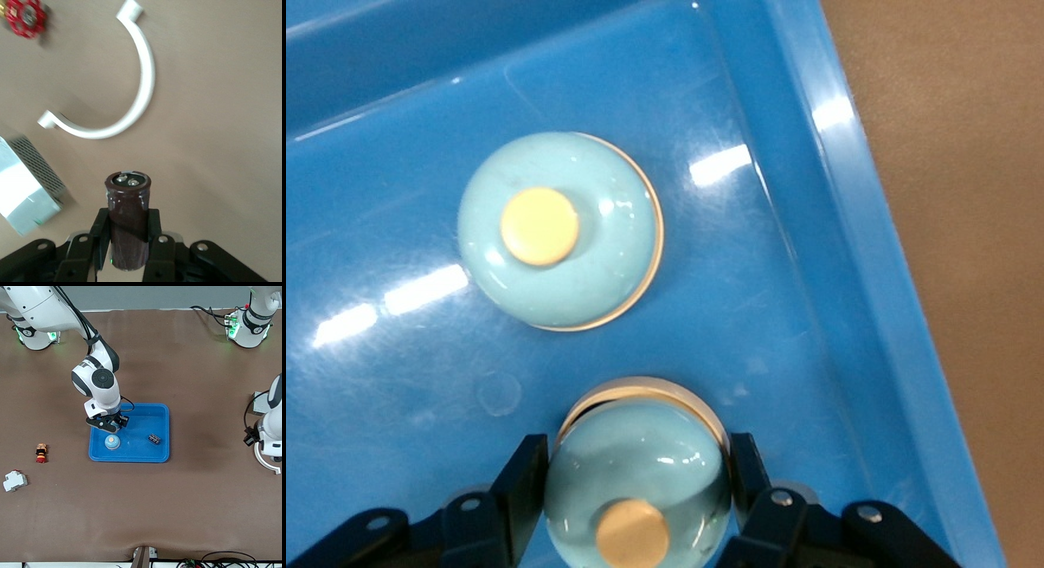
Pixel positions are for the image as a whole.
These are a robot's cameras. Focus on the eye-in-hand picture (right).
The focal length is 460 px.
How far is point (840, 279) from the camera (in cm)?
14.1
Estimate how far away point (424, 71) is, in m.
0.150
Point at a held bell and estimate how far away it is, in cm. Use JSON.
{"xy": [638, 504], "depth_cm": 12.1}
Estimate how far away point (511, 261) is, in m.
0.121
